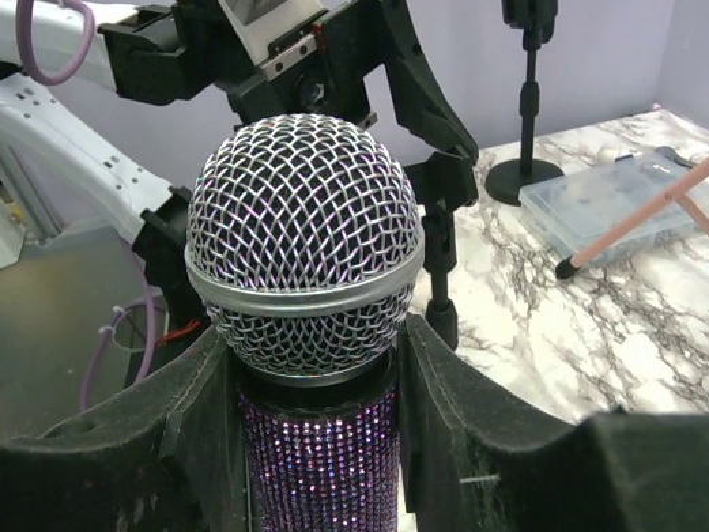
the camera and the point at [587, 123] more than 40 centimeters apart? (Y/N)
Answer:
Y
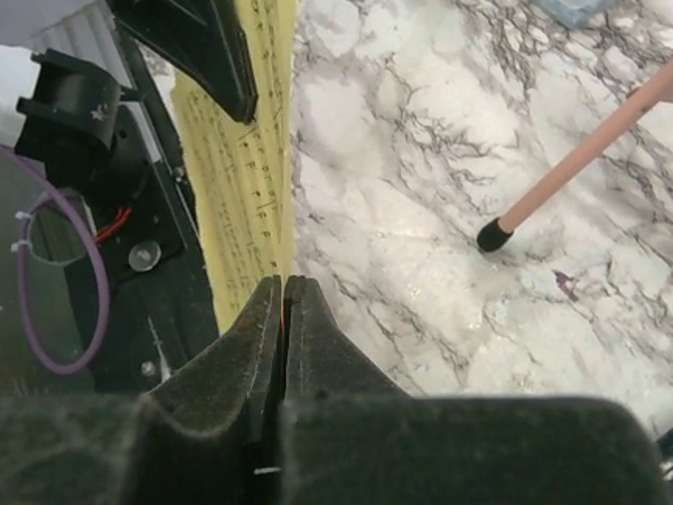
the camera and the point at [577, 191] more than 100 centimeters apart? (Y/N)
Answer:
N
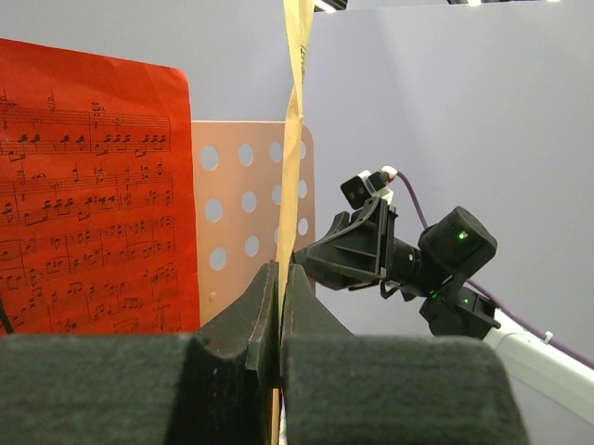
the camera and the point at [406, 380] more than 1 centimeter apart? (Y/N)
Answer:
Y
